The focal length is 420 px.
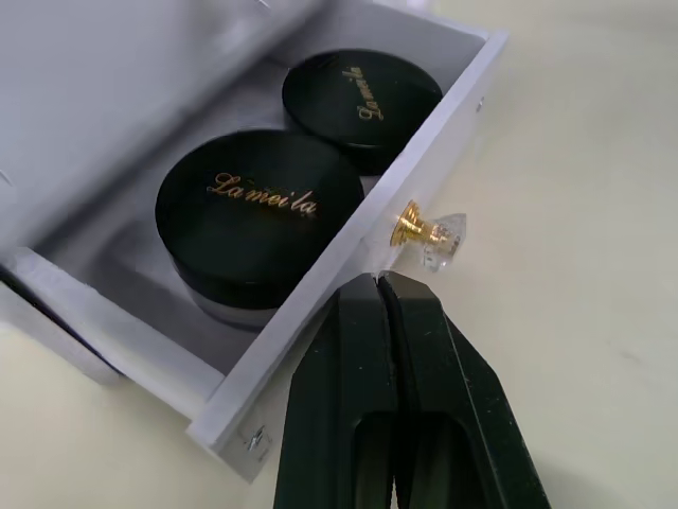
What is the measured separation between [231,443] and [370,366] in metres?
0.031

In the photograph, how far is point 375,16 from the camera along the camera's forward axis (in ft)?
0.483

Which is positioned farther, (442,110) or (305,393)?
(442,110)

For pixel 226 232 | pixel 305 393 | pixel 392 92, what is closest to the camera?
pixel 305 393

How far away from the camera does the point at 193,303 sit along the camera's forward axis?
0.118 metres

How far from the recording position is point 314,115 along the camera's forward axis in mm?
125

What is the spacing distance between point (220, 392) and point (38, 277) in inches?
1.87

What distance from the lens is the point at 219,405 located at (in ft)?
0.223

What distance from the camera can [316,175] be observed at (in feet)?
0.356

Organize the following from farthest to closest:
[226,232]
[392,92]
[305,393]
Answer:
[392,92], [226,232], [305,393]

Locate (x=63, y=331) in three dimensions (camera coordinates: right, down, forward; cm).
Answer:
(-6.3, 1.8, 9.4)

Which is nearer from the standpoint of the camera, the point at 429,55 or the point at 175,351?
the point at 175,351

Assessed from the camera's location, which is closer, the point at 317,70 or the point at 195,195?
the point at 195,195

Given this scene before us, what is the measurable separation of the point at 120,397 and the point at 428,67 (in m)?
0.147

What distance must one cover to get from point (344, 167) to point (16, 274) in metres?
0.078

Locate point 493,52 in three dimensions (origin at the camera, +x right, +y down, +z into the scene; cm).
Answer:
(4.8, -6.2, 12.9)

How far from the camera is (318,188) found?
106 millimetres

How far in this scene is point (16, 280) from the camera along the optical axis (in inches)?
3.37

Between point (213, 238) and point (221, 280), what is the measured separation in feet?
0.037

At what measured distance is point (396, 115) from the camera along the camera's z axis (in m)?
0.127

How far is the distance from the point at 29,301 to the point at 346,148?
8.6cm

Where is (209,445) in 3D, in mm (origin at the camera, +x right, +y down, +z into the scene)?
(-20, 31, 65)

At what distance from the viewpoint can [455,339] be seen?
0.067 metres
